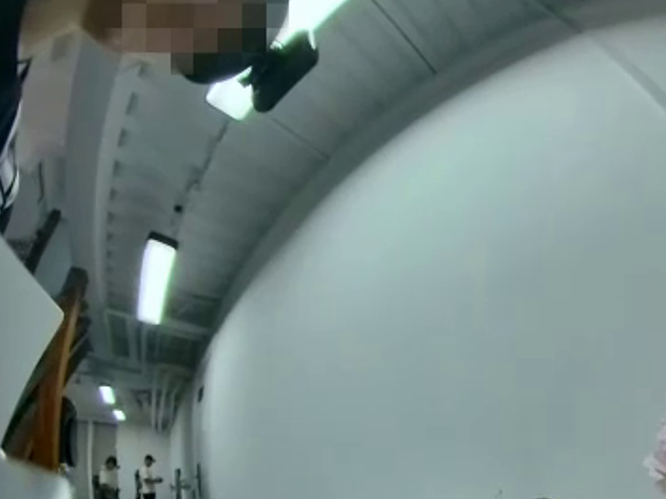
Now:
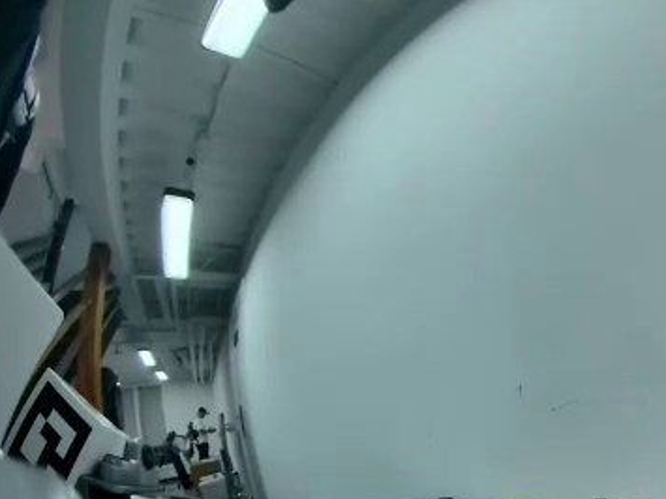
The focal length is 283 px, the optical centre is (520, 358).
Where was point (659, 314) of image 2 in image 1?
[628, 428]
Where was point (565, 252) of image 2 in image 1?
[542, 366]
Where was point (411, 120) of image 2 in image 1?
[400, 211]
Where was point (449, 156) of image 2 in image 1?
[435, 256]
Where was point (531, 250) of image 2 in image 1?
[511, 361]
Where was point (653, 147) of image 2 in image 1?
[624, 270]
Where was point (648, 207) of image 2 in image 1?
[618, 328]
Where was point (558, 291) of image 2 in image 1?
[535, 402]
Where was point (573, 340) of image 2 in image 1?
[549, 449]
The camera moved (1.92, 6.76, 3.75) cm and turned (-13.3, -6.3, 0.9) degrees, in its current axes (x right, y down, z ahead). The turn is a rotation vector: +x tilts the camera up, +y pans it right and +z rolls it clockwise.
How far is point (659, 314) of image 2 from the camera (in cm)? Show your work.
In image 1: (628, 428)
Lens distortion: too large to triangulate
Estimated depth ≈ 35.7 cm
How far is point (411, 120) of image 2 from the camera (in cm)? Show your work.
In image 1: (400, 211)
Lens distortion: too large to triangulate
Estimated depth ≈ 62.2 cm
